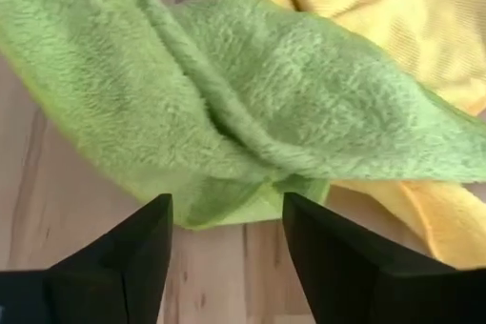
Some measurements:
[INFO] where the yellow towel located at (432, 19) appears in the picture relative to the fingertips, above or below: above
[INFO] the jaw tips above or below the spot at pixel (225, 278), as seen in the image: above
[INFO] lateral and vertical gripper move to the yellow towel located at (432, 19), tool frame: 14 centimeters right, 7 centimeters up
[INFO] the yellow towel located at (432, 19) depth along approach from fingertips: 13 centimeters
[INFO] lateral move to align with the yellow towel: 14 centimeters right
